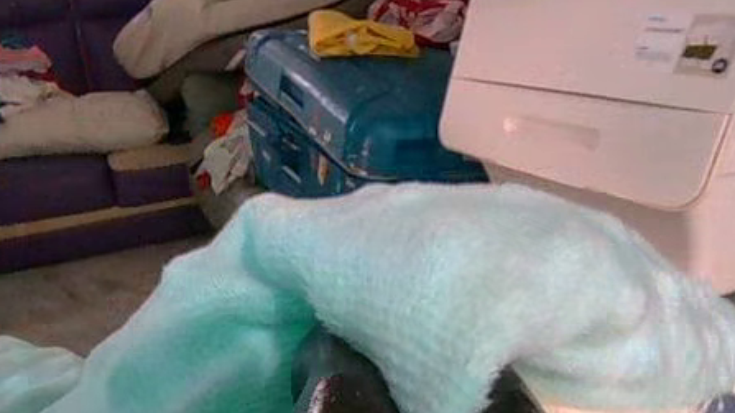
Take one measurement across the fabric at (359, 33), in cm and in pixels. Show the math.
Actual size: about 17.2 cm
Opposite edges: (309, 33), (411, 33)
Size in pixels = 411 - 309 = 102 px
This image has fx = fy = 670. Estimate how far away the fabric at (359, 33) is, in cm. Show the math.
Depth = focal length * actual size / size in pixels = 670 * 17.2 / 102 = 113.0 cm
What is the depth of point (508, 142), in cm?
77.5
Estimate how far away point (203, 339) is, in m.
0.112
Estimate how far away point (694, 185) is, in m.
0.585
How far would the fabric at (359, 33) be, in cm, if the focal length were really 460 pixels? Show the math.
Depth = focal length * actual size / size in pixels = 460 * 17.2 / 102 = 77.6 cm
